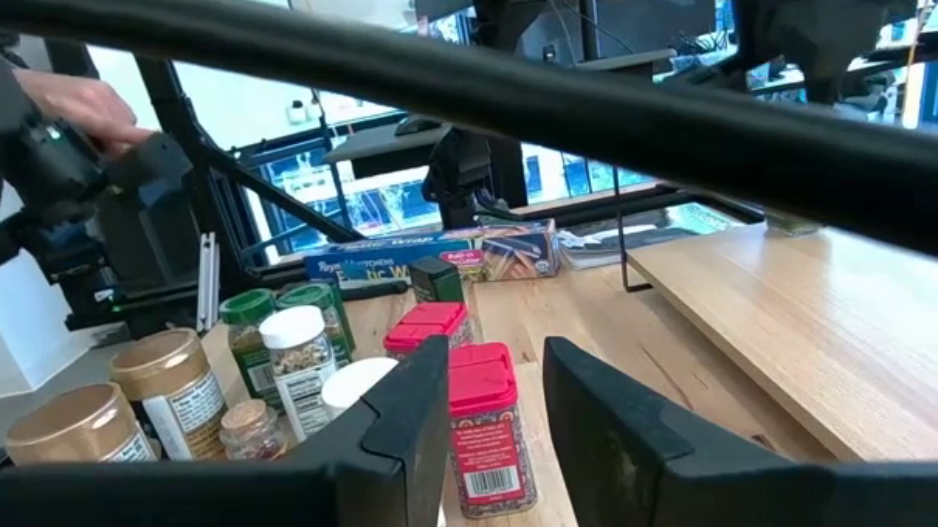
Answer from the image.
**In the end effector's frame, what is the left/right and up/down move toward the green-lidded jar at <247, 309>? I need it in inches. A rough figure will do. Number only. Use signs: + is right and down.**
(-7, 5)

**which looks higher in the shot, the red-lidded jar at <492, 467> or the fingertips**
the fingertips

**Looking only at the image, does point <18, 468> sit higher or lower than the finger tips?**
lower

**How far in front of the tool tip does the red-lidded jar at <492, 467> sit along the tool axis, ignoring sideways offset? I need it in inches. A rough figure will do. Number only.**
5

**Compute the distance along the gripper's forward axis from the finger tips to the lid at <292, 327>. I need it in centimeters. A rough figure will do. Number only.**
21

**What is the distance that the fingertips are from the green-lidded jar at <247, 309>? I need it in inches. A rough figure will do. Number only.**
14

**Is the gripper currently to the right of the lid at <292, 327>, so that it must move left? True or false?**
true

